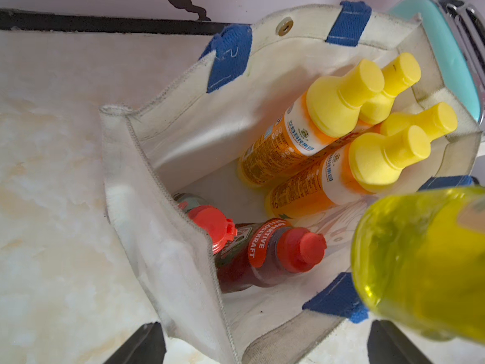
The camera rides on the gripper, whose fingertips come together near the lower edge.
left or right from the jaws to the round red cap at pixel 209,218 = Left
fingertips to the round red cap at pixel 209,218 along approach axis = 7.9 cm
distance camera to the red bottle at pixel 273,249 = 21.5 cm
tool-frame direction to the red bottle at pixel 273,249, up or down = Down
